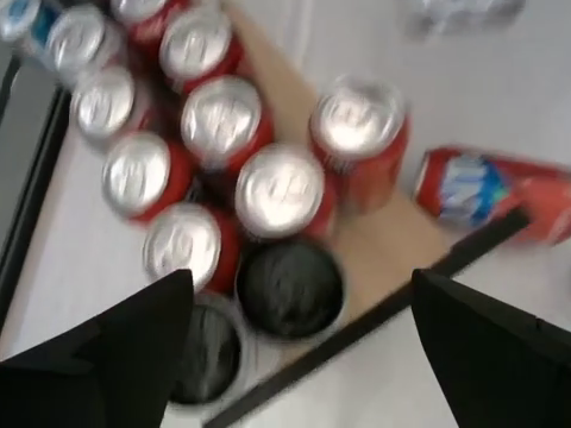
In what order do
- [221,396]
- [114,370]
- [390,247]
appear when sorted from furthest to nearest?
1. [390,247]
2. [221,396]
3. [114,370]

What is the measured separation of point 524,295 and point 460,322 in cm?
31.8

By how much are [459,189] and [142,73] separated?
0.28 meters

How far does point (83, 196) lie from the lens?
0.45 meters

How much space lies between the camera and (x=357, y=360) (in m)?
0.36

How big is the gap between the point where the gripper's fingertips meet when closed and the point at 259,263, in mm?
82

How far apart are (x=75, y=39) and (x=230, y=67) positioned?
136 mm

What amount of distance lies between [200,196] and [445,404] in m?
0.27

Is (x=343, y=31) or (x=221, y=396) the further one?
(x=343, y=31)

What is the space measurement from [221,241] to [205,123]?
0.08 m

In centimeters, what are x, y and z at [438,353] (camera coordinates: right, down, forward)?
(3.6, 3.3, 9.3)

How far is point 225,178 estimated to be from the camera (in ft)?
0.87

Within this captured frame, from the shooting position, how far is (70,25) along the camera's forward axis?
0.30 metres

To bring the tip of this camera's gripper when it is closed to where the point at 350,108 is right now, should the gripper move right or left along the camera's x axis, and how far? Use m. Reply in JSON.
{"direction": "right", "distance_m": 0.035}

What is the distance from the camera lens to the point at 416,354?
1.147 feet

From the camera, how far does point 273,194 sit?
0.23m

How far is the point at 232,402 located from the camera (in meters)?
0.20

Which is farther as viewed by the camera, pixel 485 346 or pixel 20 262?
pixel 20 262

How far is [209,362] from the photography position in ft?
0.60

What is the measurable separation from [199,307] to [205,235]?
2.18 inches

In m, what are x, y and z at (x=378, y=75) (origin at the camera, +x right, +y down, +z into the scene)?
(0.100, -0.150, 0.424)

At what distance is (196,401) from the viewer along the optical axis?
0.18 metres

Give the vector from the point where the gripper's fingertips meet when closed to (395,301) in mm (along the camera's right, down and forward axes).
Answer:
(51, 23, 84)

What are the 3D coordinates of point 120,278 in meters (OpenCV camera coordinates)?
(-0.184, 0.072, 0.418)

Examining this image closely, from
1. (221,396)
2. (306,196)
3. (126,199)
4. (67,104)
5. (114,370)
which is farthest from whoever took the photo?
(67,104)

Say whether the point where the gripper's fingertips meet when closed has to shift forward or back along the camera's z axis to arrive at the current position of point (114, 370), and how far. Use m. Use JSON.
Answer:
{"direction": "back", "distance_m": 0.048}

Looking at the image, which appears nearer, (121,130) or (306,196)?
(306,196)
